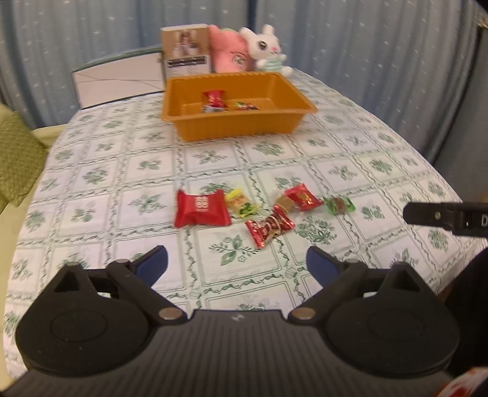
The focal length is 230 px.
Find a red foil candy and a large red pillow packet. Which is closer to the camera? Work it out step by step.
Red foil candy: at (303, 197), depth ≈ 27.9 cm
Large red pillow packet: at (201, 208), depth ≈ 25.3 cm
Comparison: 25.3 < 27.9
Closer: large red pillow packet
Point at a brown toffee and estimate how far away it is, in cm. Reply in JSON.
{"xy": [285, 202], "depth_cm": 27.9}
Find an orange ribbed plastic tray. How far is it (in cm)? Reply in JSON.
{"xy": [238, 122], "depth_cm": 36.9}
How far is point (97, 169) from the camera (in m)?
0.338
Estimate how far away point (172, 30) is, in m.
0.479
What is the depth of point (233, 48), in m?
0.573
